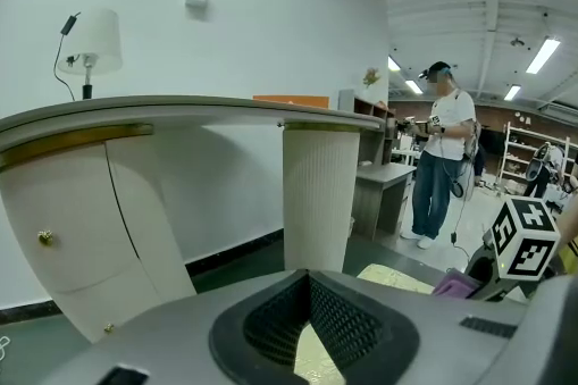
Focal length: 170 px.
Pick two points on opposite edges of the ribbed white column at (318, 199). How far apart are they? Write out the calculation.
Real size ≈ 24.6 cm
Opposite edges: (284, 196), (351, 202)
Apparent size = √((351 - 284)² + (202 - 196)²) = 67 px
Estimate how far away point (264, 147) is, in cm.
88.6
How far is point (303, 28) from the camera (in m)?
0.837
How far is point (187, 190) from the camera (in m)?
0.674
